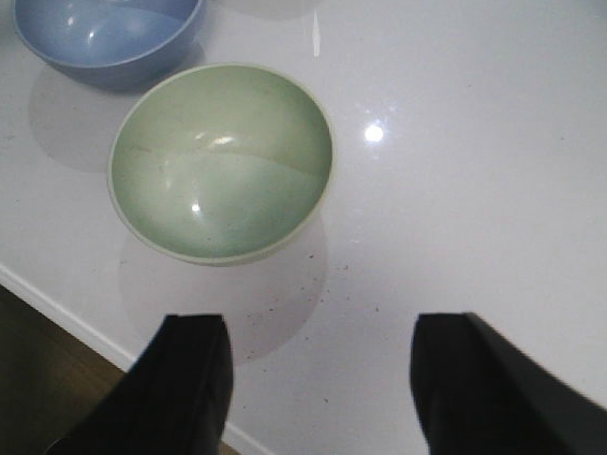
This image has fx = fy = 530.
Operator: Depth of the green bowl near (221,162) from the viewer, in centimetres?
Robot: 35.7 cm.
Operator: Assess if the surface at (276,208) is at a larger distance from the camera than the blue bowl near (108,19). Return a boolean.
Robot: False
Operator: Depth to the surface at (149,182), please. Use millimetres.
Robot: 329 mm.
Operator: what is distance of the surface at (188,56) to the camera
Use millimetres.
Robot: 413 mm.
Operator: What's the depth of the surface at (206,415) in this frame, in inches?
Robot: 3.6 in.
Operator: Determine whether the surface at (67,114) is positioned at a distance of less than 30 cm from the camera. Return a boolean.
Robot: False
